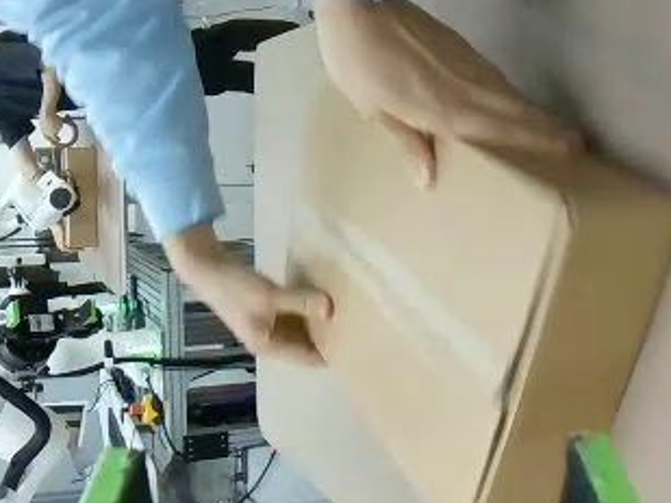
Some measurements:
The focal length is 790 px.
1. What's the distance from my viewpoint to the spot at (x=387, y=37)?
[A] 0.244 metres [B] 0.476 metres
B
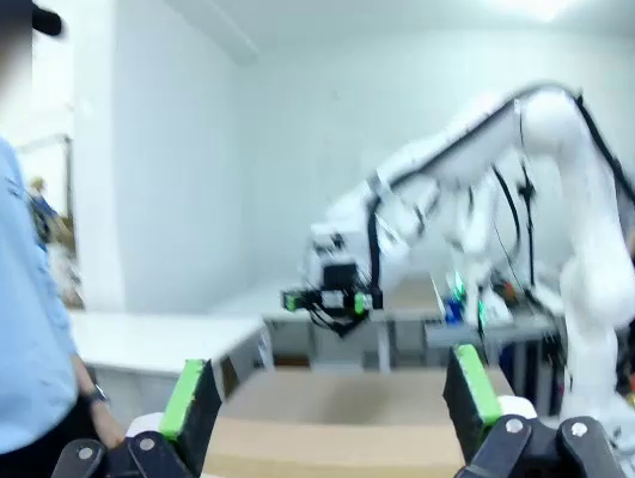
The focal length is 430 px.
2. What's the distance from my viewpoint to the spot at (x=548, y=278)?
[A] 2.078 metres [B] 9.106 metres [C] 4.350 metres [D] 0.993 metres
A
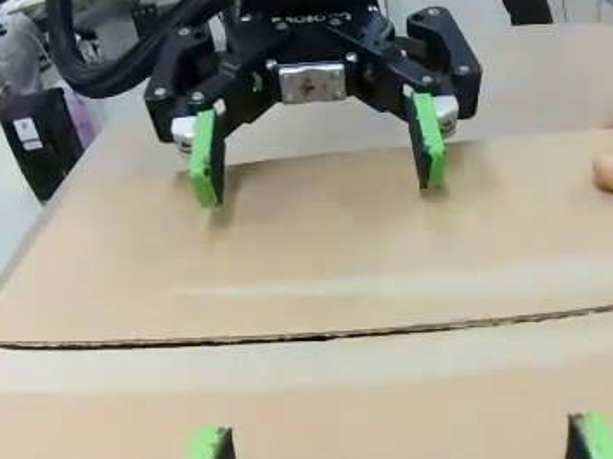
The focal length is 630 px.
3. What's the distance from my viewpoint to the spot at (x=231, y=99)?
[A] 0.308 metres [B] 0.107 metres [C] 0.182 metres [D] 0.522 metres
A
